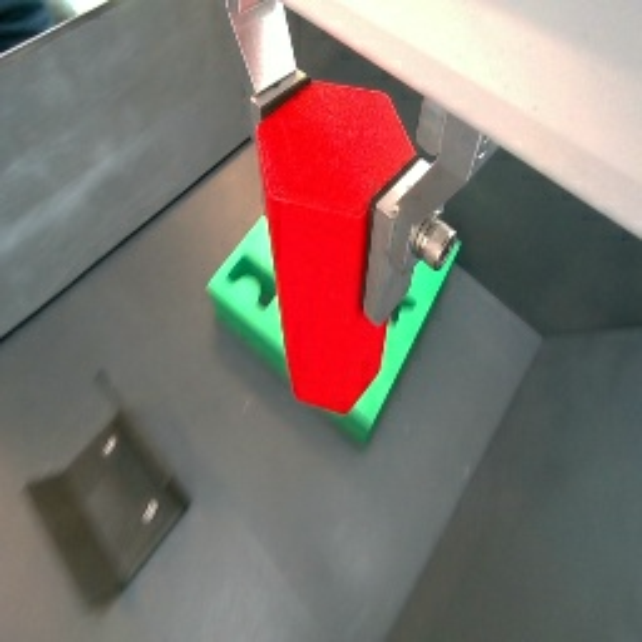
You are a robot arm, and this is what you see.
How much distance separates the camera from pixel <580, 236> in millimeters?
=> 437
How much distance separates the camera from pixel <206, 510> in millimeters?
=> 411
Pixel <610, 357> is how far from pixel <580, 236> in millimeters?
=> 105
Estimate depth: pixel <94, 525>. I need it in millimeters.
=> 394
